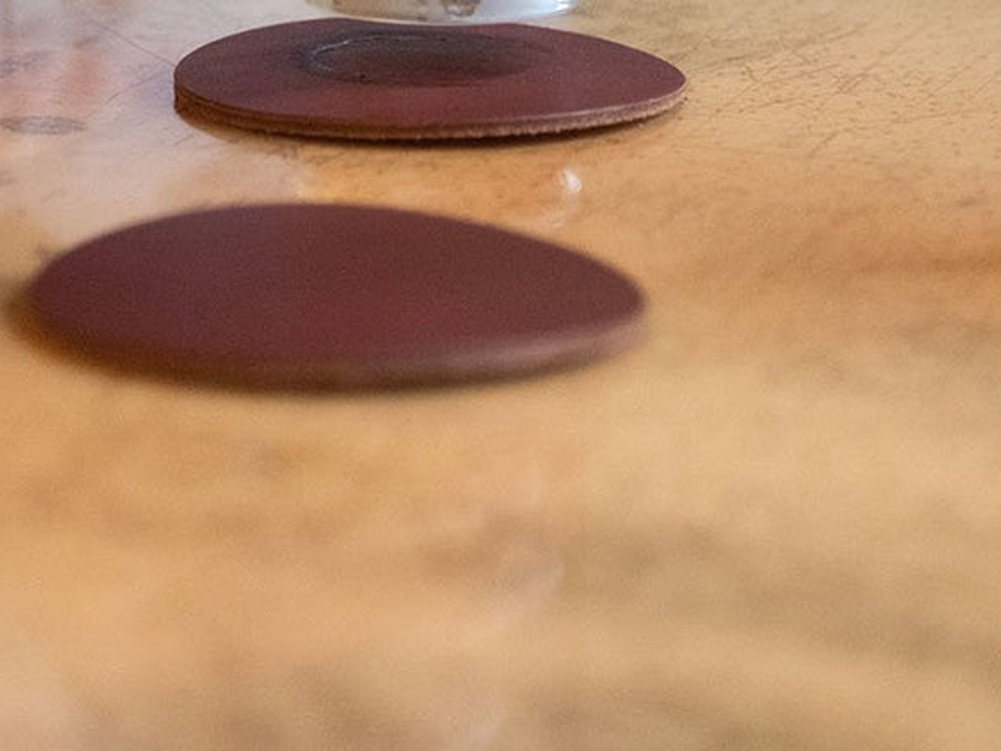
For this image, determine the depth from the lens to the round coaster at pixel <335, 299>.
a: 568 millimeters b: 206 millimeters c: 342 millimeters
a
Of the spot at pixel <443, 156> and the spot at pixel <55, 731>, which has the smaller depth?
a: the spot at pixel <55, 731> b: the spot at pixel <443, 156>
a
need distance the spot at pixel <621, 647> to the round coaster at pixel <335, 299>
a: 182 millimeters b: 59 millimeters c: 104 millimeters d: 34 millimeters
c
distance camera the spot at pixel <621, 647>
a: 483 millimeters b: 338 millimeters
a
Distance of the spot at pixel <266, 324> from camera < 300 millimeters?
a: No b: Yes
a
